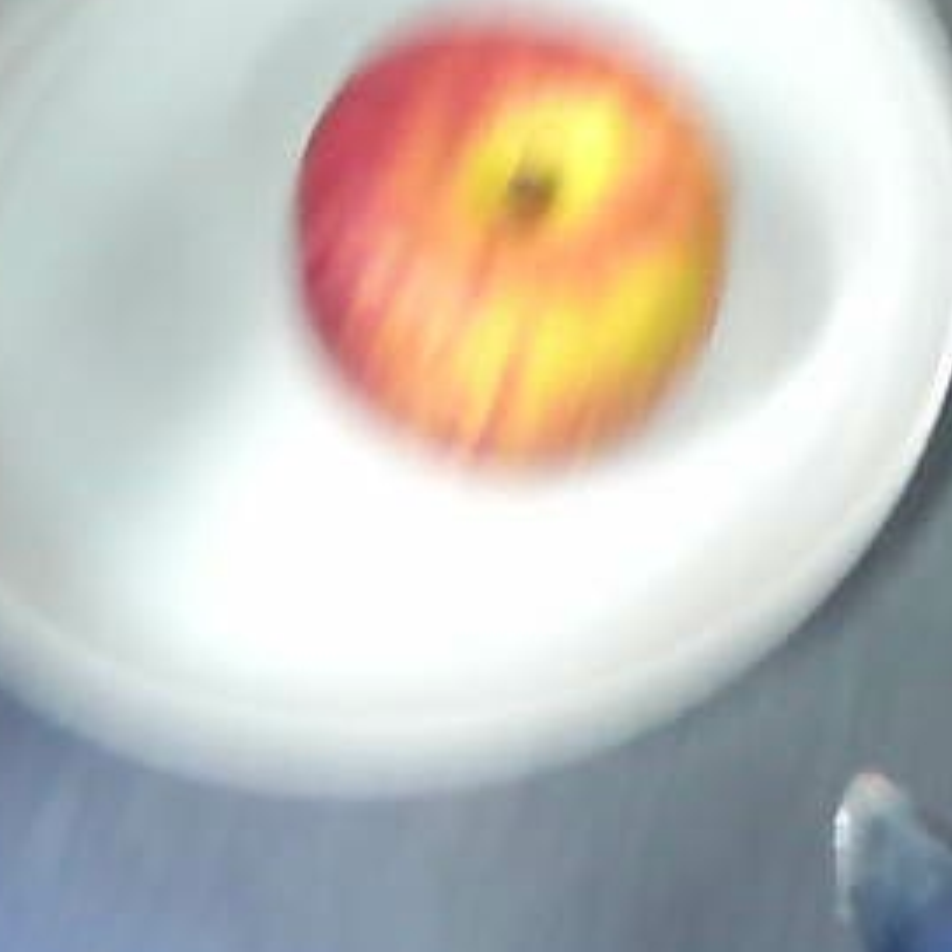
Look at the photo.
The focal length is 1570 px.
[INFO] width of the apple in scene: 0.062 meters
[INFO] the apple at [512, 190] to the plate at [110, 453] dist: 0.102 meters
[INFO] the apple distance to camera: 0.228 meters
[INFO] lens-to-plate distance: 0.296 meters
